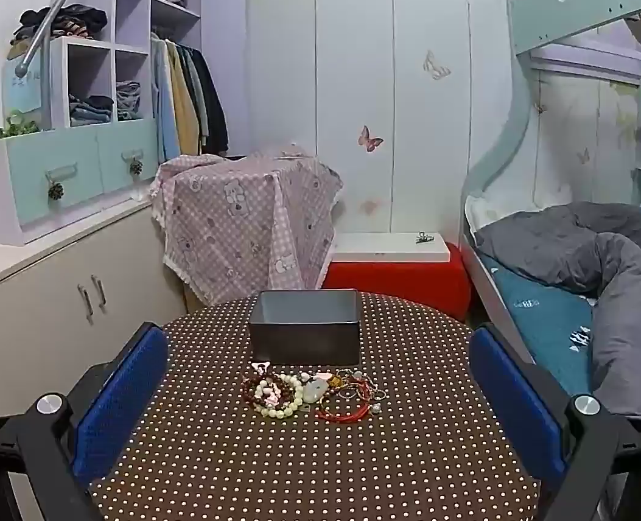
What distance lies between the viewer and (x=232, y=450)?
351 mm

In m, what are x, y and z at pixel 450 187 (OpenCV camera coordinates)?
(0.670, -0.368, 1.836)

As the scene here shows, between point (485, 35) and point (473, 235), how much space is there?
3.338ft

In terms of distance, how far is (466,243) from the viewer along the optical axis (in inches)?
70.08

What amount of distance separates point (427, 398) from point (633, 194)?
2171 millimetres

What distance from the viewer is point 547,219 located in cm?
146.1

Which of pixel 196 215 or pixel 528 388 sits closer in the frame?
pixel 528 388

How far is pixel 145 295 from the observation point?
48.01 inches

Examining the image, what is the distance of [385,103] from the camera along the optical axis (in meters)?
1.727

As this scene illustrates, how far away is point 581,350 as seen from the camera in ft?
2.750

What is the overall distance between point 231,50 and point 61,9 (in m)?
0.987

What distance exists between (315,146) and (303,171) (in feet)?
1.351

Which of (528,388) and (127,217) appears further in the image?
(127,217)

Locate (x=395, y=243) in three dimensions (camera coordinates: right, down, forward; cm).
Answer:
(36.8, -7.9, 181.3)

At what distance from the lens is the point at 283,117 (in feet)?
5.962

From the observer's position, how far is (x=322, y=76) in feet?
5.634

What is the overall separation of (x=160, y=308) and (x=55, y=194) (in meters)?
0.599

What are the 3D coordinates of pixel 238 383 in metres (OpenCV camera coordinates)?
(-0.103, 0.158, 0.455)

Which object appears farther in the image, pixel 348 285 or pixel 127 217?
pixel 348 285

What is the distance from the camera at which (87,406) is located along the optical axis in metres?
0.069

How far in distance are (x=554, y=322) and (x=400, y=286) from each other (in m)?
0.791

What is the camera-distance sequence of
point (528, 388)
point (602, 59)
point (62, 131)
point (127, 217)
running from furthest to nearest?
point (602, 59) → point (127, 217) → point (62, 131) → point (528, 388)

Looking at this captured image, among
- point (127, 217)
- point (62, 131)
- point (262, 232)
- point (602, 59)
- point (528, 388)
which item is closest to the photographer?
point (528, 388)
